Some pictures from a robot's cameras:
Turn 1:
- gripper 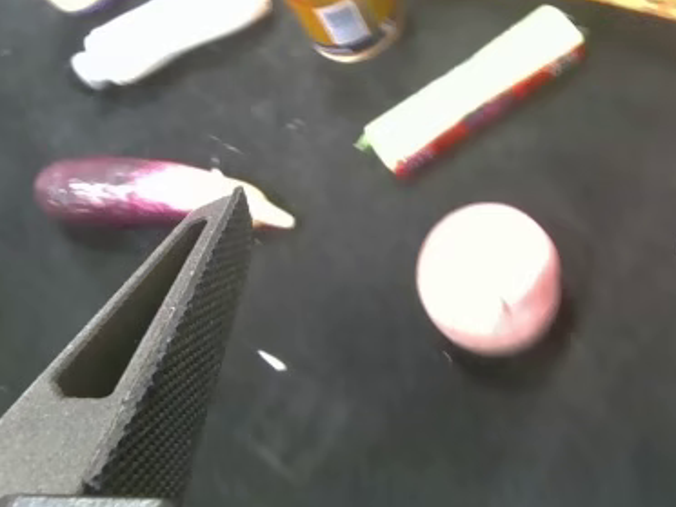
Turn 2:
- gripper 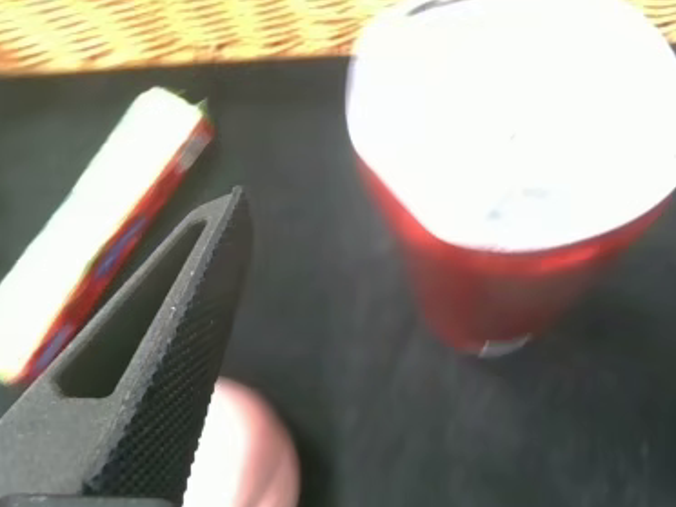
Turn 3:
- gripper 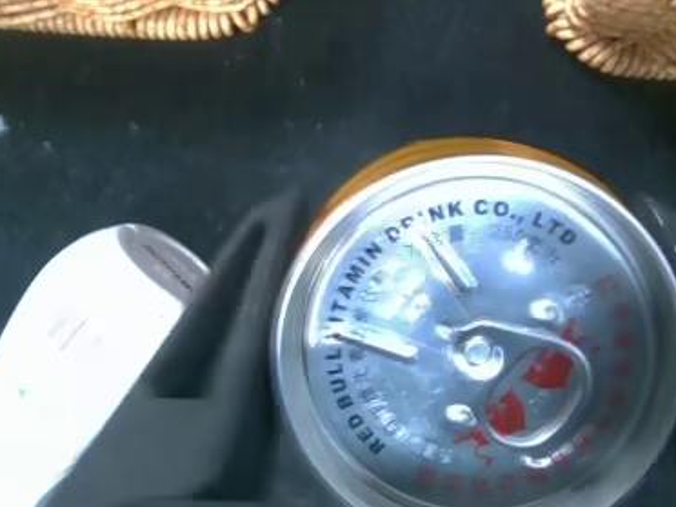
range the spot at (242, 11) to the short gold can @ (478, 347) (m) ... 0.12
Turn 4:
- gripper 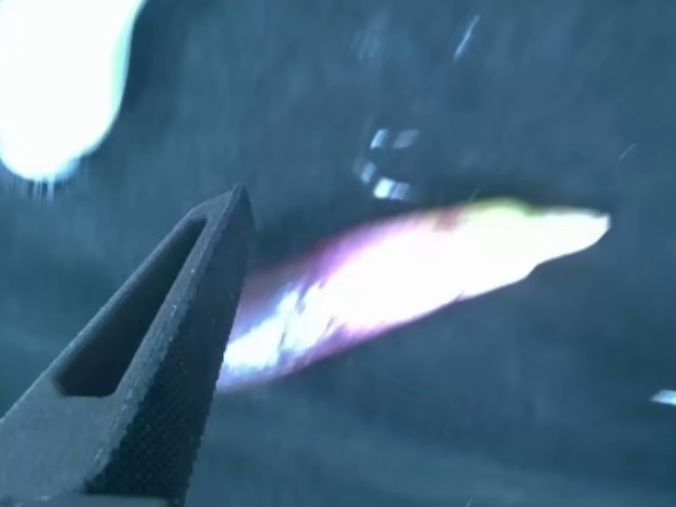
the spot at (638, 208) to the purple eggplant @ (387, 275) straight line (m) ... 0.08
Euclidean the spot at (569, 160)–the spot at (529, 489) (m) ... 0.15
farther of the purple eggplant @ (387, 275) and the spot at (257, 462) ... spot at (257, 462)
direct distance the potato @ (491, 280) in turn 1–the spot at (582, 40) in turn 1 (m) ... 0.16
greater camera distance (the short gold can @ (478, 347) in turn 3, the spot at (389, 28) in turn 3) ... spot at (389, 28) in turn 3
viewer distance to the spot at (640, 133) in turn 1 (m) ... 0.29
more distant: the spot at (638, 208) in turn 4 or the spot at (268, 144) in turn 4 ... spot at (268, 144) in turn 4
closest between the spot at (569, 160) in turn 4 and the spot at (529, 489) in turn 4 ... spot at (569, 160) in turn 4
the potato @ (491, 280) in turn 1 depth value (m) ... 0.26
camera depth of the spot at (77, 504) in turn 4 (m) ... 0.07
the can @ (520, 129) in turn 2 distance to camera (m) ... 0.10
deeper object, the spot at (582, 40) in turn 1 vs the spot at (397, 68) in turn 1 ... spot at (397, 68) in turn 1
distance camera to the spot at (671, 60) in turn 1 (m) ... 0.30
